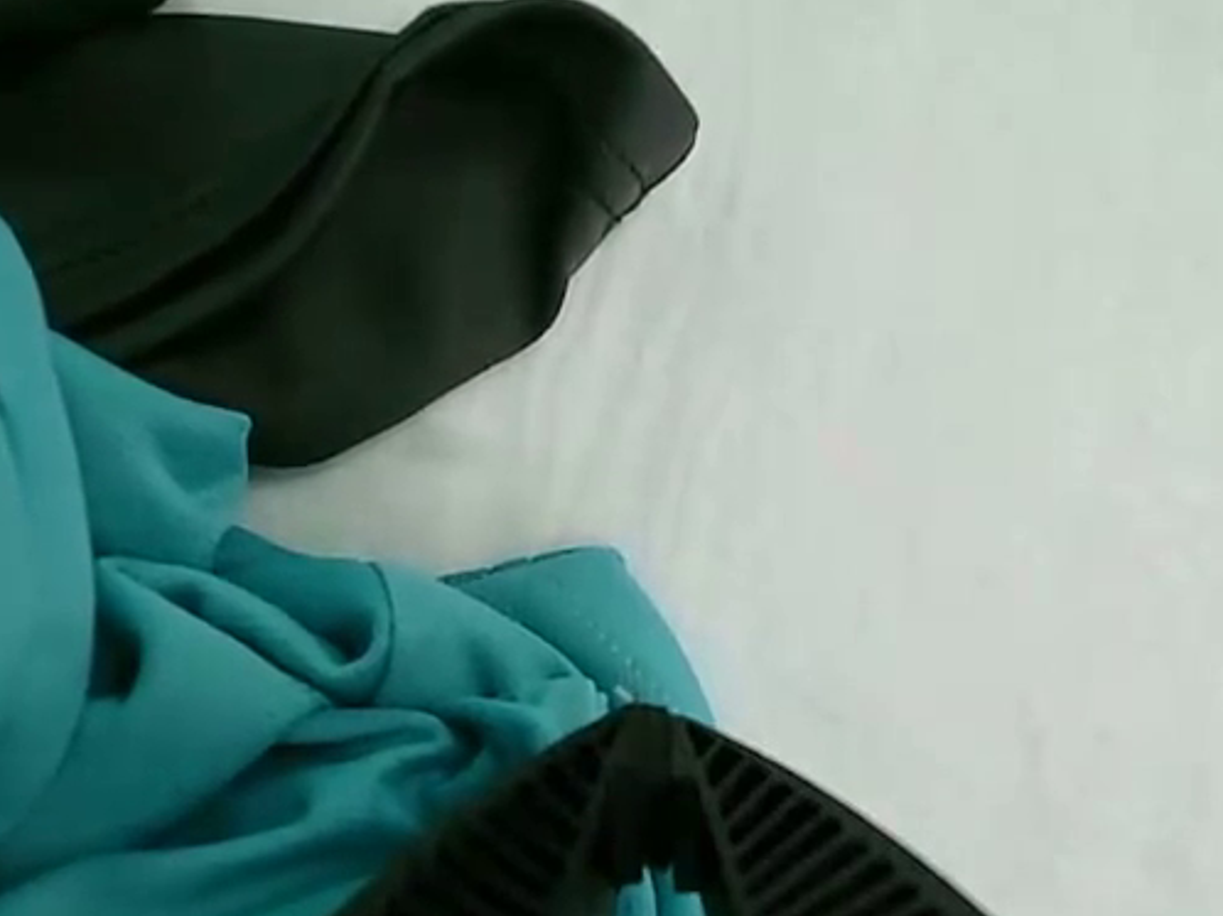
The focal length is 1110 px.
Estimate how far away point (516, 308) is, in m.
0.163
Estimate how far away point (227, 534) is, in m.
0.142
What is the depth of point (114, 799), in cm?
12.2
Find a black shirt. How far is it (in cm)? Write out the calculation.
Position in the image: (372, 222)
Endpoints: (304, 462), (327, 28)
Apparent span = √((327 - 304)² + (462 - 28)²) = 435 px
Real span ≈ 6.5 cm
Depth = focal length · real span / apparent span = 1110 · 6.5 / 435 = 16.6 cm
